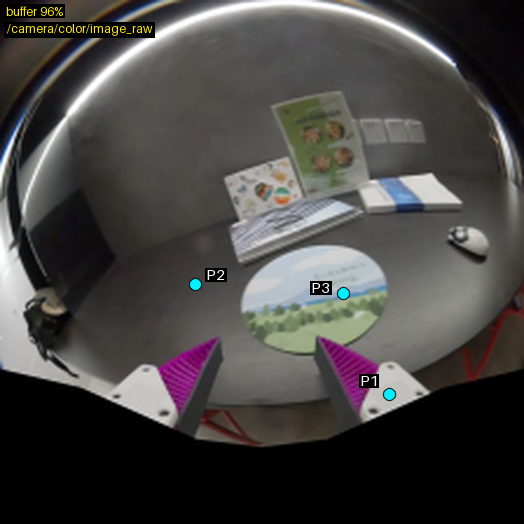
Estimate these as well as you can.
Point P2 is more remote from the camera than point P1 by 353 mm.
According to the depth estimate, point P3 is 263 mm from the camera.
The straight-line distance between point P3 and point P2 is 295 mm.
